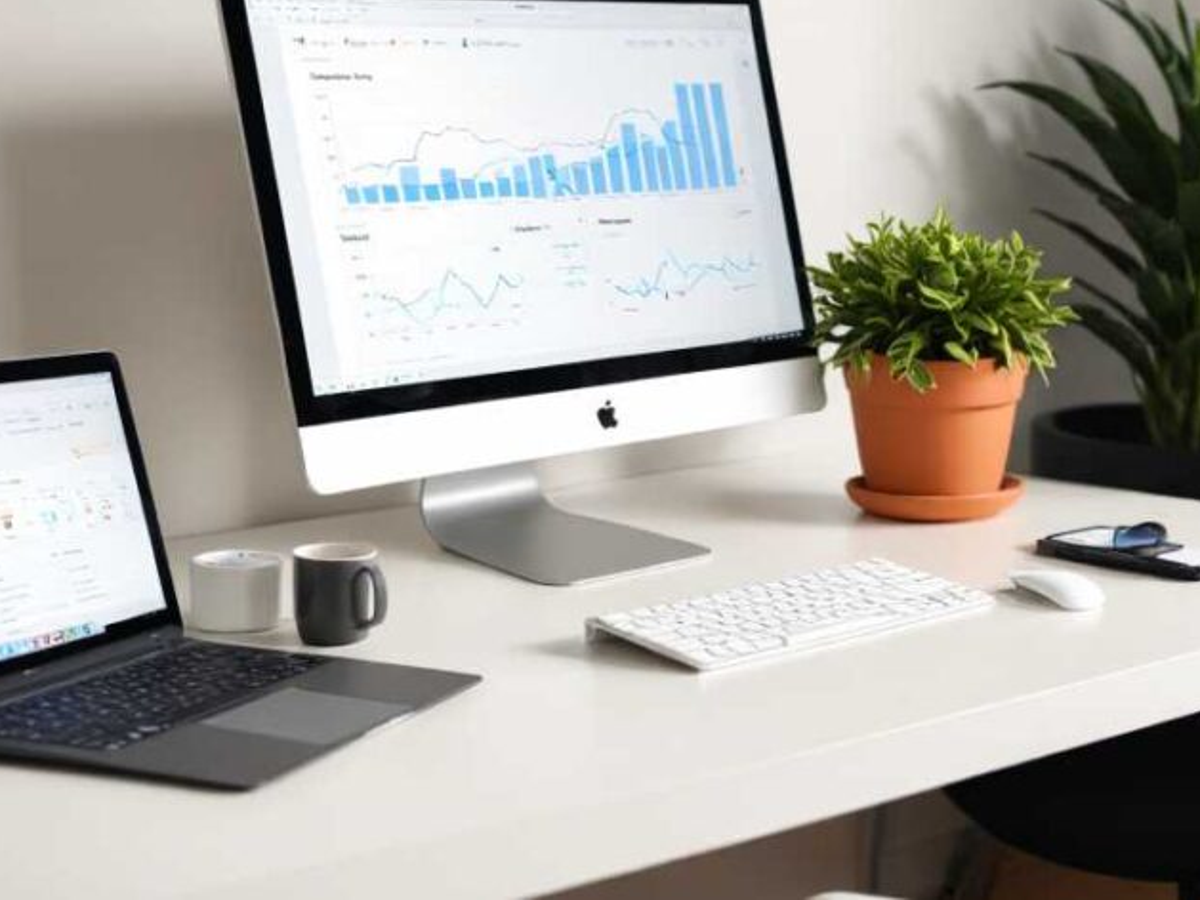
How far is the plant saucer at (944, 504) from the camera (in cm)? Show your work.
Endpoints: (845, 492), (1023, 492)
Physical size ≈ 17.1 cm
Apparent size = 1023 - 845 = 178 px
Focal length ≈ 1850 px
Depth = focal length × physical size / apparent size = 1850 × 17.1 / 178 = 177.7 cm
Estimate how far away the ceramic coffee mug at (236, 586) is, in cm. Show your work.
Endpoints: (188, 591), (284, 591)
Physical size ≈ 7.1 cm
Apparent size = 284 - 188 = 96 px
Depth = focal length × physical size / apparent size = 1850 × 7.1 / 96 = 136.8 cm
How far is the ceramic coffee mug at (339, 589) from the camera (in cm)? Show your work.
Endpoints: (339, 542), (339, 647)
Physical size ≈ 7.5 cm
Apparent size = 647 - 542 = 105 px
Depth = focal length × physical size / apparent size = 1850 × 7.5 / 105 = 132.1 cm
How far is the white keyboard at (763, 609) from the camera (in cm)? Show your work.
Endpoints: (585, 622), (992, 596)
Physical size ≈ 30.0 cm
Apparent size = √((992 - 585)² + (622 - 596)²) = 408 px
Depth = focal length × physical size / apparent size = 1850 × 30.0 / 408 = 136.0 cm
